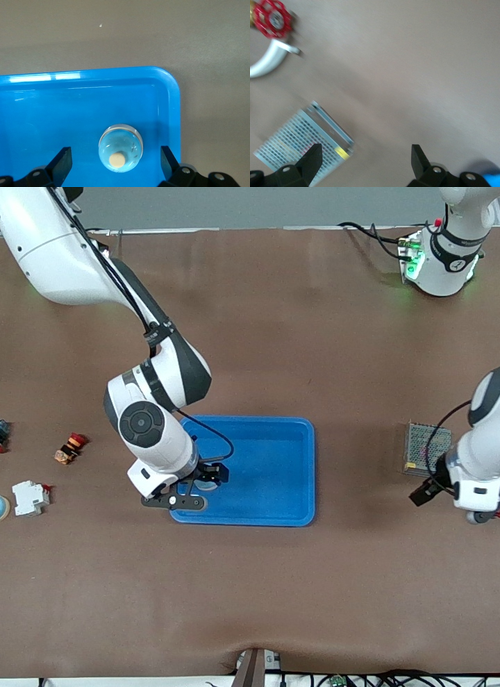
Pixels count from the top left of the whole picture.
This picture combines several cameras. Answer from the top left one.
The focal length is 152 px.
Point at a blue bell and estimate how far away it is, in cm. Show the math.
Position in the image: (120, 147)
Edges: (120, 124), (120, 172)
Size in the image = 172 − 124 = 48 px
True size ≈ 6.3 cm
Distance = focal length × true size / size in the image = 152 × 6.3 / 48 = 19.9 cm
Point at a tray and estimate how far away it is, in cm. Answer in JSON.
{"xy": [172, 101], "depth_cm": 18.2}
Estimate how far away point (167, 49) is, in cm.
20.5
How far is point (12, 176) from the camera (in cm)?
25.4
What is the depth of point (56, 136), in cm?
23.7
